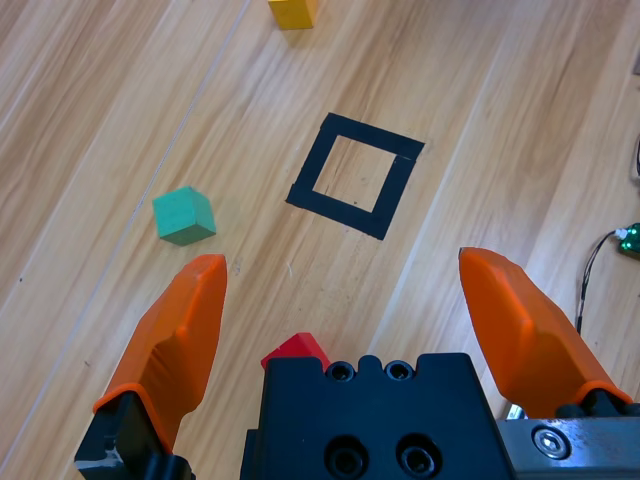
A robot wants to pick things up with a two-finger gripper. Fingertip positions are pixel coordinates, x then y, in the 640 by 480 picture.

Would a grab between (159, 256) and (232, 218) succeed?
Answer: Yes

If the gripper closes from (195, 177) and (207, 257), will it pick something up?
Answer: Yes

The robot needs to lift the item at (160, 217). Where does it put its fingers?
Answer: [[178, 185], [203, 258]]

